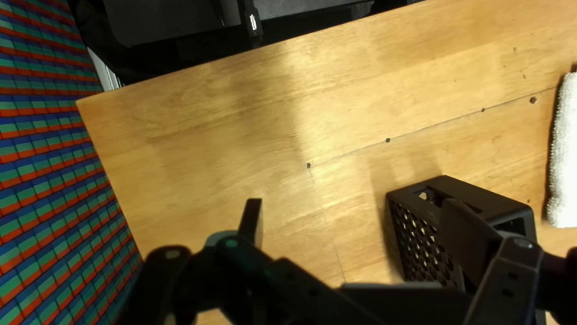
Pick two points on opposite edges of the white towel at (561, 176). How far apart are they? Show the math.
Physical size ≈ 18.9 cm
Endpoints: (561, 85), (561, 227)
Apparent size = 227 - 85 = 142 px
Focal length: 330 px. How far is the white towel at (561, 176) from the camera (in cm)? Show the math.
Depth = focal length * physical size / apparent size = 330 * 18.9 / 142 = 43.9 cm
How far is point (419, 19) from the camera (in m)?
0.387
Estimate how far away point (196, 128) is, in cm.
37.4
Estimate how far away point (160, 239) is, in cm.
38.9
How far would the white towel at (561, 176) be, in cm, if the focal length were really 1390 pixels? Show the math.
Depth = focal length * physical size / apparent size = 1390 * 18.9 / 142 = 185.0 cm
